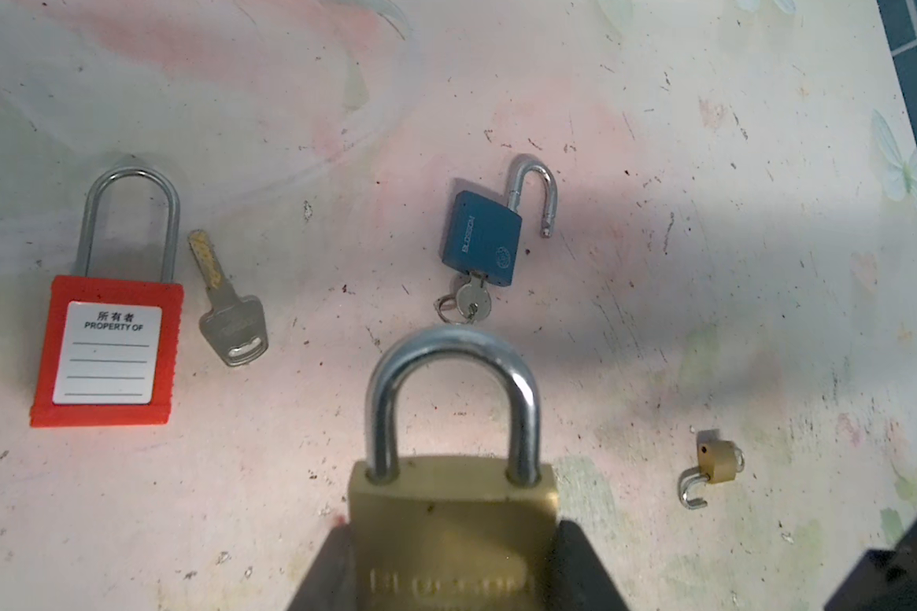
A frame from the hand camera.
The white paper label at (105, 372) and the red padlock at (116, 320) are 1.6cm apart.
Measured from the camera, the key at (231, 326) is 21.1cm away.
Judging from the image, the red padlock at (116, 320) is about 8.8cm long.
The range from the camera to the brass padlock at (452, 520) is 8.8cm.
